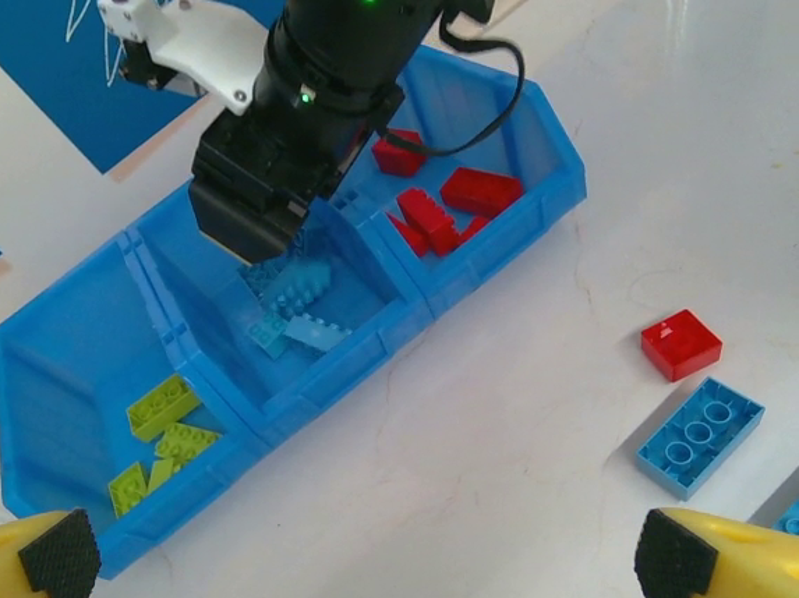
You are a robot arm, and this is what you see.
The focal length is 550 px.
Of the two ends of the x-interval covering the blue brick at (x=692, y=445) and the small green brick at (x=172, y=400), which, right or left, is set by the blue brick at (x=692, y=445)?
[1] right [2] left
[1] right
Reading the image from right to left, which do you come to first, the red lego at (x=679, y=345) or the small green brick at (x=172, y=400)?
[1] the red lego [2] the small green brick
[1] the red lego
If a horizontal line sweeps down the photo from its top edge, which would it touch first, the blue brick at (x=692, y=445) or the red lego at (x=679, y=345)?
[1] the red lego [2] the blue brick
[1] the red lego
